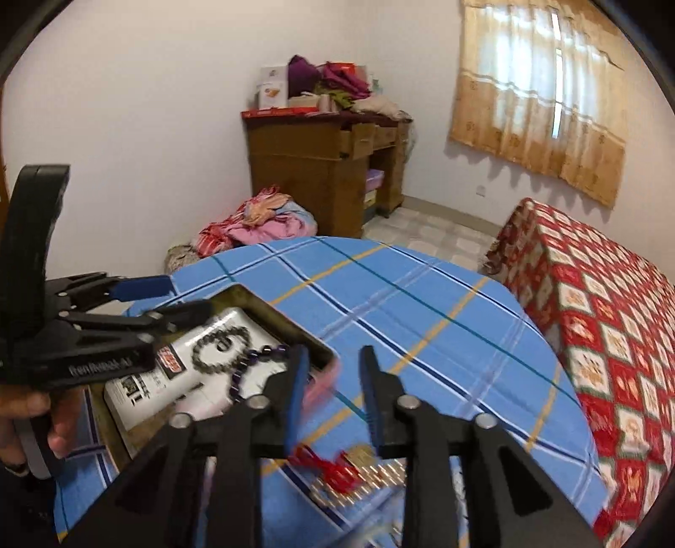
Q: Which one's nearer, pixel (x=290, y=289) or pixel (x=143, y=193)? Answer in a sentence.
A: Between pixel (x=290, y=289) and pixel (x=143, y=193), the one more in the foreground is pixel (x=290, y=289).
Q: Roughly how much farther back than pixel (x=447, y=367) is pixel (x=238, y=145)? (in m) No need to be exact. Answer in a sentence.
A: In this image, pixel (x=238, y=145) is behind pixel (x=447, y=367) by roughly 0.95 m.
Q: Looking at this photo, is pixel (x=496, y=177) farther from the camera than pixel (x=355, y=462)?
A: Yes
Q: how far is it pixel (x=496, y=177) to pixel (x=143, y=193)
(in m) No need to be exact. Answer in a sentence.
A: The real-world distance between pixel (x=496, y=177) and pixel (x=143, y=193) is approximately 2.27 m.
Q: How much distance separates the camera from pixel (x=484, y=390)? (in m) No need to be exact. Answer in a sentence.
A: Looking through the camera, pixel (x=484, y=390) is about 0.20 m away.
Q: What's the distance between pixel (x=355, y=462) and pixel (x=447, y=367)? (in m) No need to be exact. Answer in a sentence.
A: The actual distance between pixel (x=355, y=462) and pixel (x=447, y=367) is close to 0.13 m.
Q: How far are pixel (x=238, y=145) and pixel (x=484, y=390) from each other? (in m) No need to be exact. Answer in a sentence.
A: The actual distance between pixel (x=238, y=145) and pixel (x=484, y=390) is close to 1.45 m.
